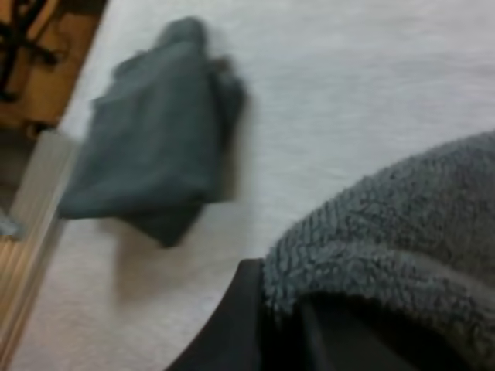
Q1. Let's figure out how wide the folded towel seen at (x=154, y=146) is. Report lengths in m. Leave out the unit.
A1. 0.115

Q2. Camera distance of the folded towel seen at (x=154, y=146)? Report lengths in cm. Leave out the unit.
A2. 33.0

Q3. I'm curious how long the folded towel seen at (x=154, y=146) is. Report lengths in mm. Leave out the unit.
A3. 167

